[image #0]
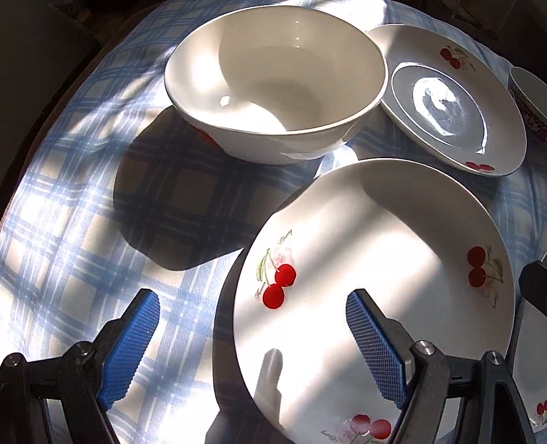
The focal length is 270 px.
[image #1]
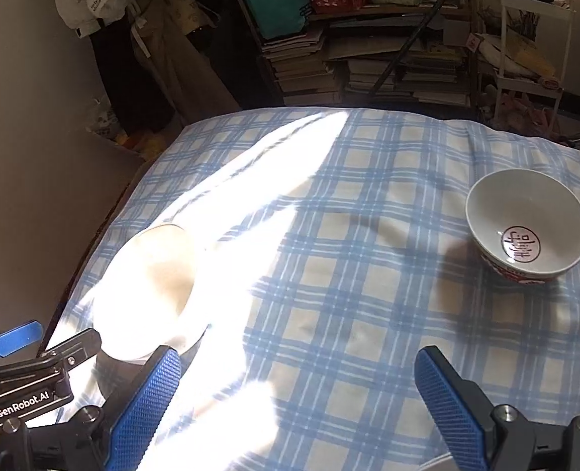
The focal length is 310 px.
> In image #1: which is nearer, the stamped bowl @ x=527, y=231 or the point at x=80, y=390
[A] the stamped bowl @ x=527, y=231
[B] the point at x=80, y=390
A
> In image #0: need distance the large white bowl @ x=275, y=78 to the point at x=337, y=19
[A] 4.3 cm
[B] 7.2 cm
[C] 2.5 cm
B
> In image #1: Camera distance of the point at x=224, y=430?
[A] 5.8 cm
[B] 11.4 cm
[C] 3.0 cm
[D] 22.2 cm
D
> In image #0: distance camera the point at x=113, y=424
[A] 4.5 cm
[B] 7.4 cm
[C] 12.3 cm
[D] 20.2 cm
C
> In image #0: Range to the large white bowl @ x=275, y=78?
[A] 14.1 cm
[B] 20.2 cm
B
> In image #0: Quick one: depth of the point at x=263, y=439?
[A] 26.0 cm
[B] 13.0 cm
B
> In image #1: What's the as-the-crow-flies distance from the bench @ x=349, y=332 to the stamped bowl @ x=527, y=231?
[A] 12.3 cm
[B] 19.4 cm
B
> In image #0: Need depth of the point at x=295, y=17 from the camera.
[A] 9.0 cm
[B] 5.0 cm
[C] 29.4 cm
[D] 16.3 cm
D
